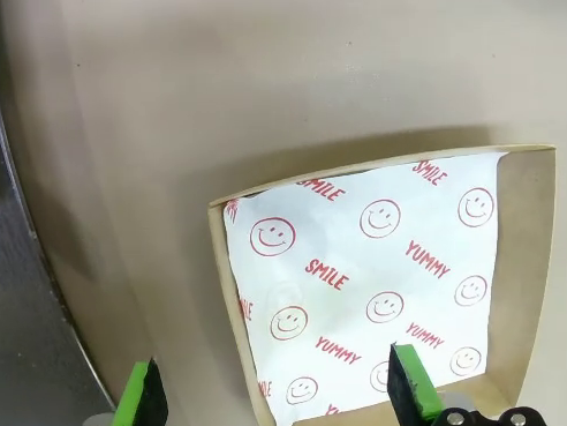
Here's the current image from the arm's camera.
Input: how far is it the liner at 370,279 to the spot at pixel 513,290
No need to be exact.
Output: 7 cm
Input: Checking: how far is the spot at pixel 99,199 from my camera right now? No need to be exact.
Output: 16 cm
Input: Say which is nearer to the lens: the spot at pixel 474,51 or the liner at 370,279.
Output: The spot at pixel 474,51
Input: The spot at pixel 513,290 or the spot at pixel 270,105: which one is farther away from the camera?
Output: The spot at pixel 513,290
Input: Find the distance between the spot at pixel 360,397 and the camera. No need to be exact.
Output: 21 cm
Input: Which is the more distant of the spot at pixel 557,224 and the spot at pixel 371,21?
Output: The spot at pixel 557,224
